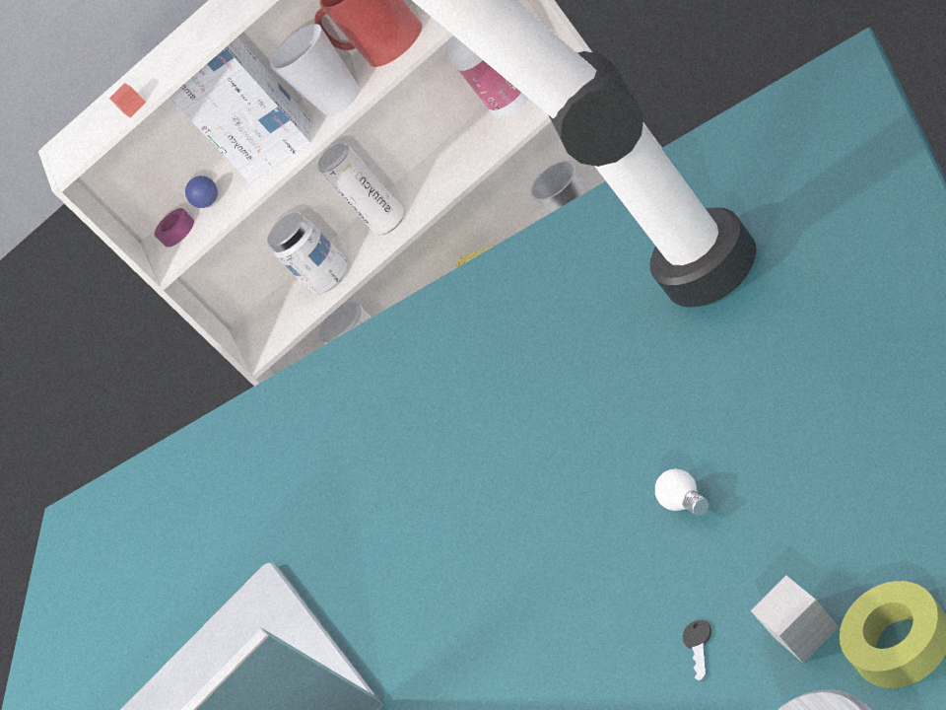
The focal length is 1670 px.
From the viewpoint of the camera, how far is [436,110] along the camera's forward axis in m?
2.34

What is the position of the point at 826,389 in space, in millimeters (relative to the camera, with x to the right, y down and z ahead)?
(249, 24, 1173)

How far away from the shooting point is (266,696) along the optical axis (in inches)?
42.66

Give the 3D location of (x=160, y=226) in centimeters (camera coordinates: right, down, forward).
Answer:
(-41.7, -17.1, 222.0)

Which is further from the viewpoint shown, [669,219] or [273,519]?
[273,519]

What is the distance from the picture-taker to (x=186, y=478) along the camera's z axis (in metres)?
1.61

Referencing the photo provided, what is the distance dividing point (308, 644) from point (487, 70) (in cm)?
113.1

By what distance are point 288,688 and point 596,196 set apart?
595 millimetres

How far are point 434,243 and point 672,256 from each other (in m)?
1.15

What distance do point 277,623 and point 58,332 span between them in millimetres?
2471

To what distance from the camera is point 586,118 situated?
120.2 centimetres

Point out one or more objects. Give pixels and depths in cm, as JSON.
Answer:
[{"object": "cube", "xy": [794, 618], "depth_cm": 101.4}]

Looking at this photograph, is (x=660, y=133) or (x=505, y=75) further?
(x=660, y=133)

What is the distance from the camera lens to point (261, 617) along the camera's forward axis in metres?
1.37

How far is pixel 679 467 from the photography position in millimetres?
1210

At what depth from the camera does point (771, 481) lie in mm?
1146

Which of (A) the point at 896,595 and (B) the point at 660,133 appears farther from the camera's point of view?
(B) the point at 660,133

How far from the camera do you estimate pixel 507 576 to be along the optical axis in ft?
4.08
